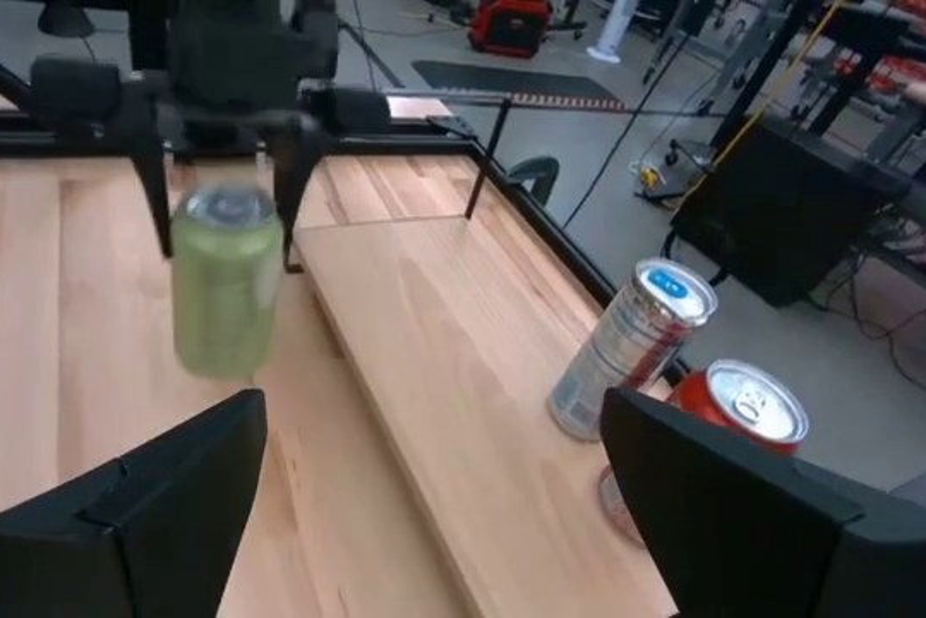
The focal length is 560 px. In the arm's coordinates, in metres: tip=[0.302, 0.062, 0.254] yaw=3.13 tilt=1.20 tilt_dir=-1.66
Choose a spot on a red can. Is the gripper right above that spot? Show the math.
Red can: at (733, 395)
Where the gripper would land: below the picture
Error right in the picture ≈ 0.198 m
Error up in the picture ≈ 0.122 m
Picture right, in the arm's axes = (cos(yaw), sin(yaw)) = (cos(3.13), sin(3.13)) = (-1.000, 0.012)
Picture up, in the arm's axes = (-sin(yaw), cos(yaw)) = (-0.012, -1.000)
Move = error right × picture right + error up × picture up = 0.198 × (-1.000, 0.012) + 0.122 × (-0.012, -1.000) = (-0.199, -0.120) m
New position = tip + move = (0.302, 0.062) + (-0.199, -0.120) = (0.103, -0.058) m
Distance to move = √((-0.199)² + (-0.120)²) = 0.232 m
Lined up (within 0.02 m)? 0.232 ≥ 0.02, so no
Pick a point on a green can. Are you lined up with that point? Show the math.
Green can: at (227, 225)
Where the gripper would land: below the picture
Error right in the picture ≈ -0.083 m
Error up in the picture ≈ 0.192 m
Picture right, in the arm's axes = (cos(yaw), sin(yaw)) = (cos(3.13), sin(3.13)) = (-1.000, 0.012)
Picture up, in the arm's axes = (-sin(yaw), cos(yaw)) = (-0.012, -1.000)
Move = error right × picture right + error up × picture up = -0.083 × (-1.000, 0.012) + 0.192 × (-0.012, -1.000) = (0.081, -0.193) m
New position = tip + move = (0.302, 0.062) + (0.081, -0.193) = (0.383, -0.131) m
Distance to move = √(0.081² + (-0.193)²) = 0.209 m
Lined up (within 0.02 m)? 0.209 ≥ 0.02, so no
